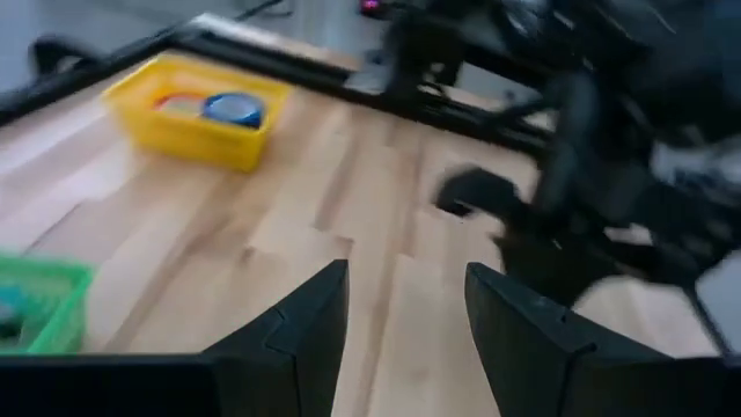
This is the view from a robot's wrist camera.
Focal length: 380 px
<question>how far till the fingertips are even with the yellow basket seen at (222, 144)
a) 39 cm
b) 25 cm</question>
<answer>a</answer>
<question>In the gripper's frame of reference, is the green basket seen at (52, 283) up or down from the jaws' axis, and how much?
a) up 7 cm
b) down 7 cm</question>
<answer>b</answer>
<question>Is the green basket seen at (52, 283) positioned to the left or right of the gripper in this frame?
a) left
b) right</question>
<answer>a</answer>
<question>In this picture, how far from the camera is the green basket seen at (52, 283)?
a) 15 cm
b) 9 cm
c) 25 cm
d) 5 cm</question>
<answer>c</answer>
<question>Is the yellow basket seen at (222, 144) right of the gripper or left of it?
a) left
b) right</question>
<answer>a</answer>
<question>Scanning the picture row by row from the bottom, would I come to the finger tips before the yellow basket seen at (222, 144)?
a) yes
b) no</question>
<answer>a</answer>
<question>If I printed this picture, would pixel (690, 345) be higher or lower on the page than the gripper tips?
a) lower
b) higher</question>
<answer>a</answer>
